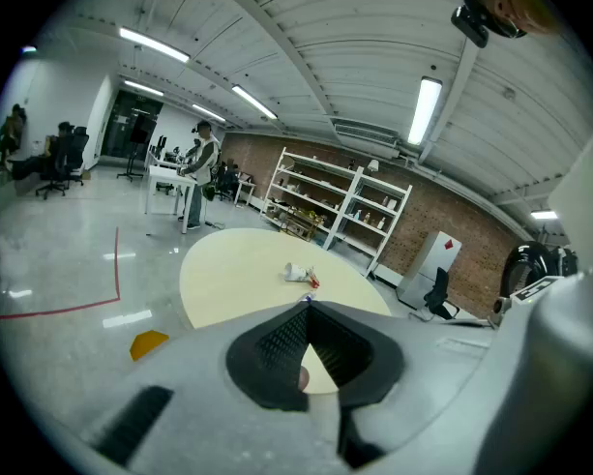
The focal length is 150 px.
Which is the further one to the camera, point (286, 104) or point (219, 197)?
point (219, 197)

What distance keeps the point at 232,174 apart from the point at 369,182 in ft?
12.632

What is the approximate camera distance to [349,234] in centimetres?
325.7

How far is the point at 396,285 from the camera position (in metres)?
2.825

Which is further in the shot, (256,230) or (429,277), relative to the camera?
(429,277)

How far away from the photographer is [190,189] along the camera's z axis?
1618 mm

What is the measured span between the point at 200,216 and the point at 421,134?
3.871 meters

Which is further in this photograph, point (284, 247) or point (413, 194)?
point (413, 194)

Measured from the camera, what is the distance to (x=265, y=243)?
33.18 inches

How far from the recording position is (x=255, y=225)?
10.937ft

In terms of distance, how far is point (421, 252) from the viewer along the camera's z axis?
7.862 ft

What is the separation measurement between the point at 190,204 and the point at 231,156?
4834mm

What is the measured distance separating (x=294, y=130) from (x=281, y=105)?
4.383 feet

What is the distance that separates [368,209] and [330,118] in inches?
82.31

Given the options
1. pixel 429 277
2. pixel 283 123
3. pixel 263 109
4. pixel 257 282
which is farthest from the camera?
pixel 283 123

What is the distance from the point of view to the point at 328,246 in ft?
9.500

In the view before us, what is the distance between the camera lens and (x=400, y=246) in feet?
9.034

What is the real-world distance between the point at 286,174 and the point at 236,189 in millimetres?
1799

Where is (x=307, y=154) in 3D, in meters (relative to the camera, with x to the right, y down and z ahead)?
(0.278, -2.342, 3.727)

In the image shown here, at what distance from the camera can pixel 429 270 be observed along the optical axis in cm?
203.1

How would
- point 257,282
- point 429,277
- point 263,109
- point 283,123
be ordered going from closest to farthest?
point 257,282 → point 429,277 → point 263,109 → point 283,123

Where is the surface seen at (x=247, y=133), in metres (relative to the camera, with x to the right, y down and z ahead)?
(-2.017, -4.079, 4.896)

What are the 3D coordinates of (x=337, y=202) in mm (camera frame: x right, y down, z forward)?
(970, -835, 3338)
